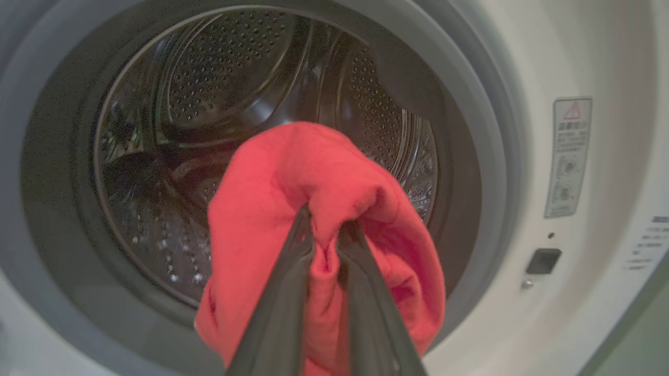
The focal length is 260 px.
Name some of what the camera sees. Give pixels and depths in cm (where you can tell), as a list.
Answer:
- steel perforated drum (235, 78)
- washing machine (528, 68): 13.2 cm
- grey gasket (485, 173): 15.5 cm
- red garment (313, 173)

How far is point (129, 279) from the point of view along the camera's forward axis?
21.8cm

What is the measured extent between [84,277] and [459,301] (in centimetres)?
27.9

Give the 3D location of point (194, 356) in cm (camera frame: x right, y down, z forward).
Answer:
(-12.1, 15.2, 21.8)

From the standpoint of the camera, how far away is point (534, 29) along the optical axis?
125 millimetres

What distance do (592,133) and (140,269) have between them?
1.225 ft

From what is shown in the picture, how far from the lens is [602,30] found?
4.82 inches

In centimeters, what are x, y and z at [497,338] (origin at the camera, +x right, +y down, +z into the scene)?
(14.3, 13.7, 21.8)

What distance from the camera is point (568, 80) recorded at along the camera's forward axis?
5.39 inches

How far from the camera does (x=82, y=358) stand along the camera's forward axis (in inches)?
7.22

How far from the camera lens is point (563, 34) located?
126 mm

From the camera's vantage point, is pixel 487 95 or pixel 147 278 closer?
pixel 487 95

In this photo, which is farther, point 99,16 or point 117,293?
point 117,293

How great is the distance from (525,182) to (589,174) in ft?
0.151

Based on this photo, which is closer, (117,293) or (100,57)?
(100,57)

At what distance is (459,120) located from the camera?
151 mm

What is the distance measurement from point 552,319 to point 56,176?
1.217ft

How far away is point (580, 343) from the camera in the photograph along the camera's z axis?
209 millimetres
